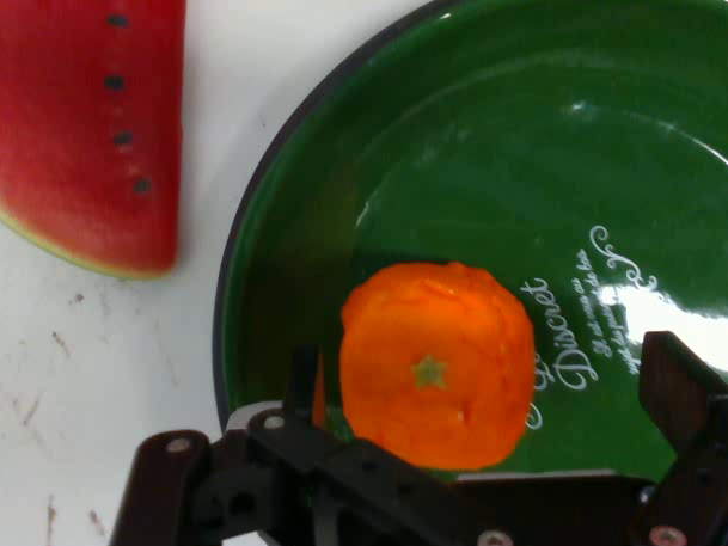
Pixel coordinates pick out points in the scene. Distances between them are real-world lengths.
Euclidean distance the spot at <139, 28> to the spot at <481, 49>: 105 millimeters
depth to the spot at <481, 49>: 218 millimeters
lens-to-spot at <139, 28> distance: 226 millimeters
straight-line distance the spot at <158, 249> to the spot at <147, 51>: 62 millimeters
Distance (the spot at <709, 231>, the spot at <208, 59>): 170 millimeters
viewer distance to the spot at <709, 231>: 230 millimeters
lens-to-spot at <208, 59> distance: 241 millimeters
